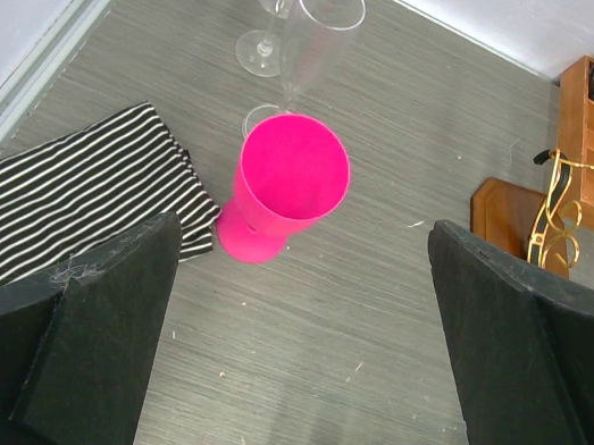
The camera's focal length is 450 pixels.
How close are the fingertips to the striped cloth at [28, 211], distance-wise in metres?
0.347 m.
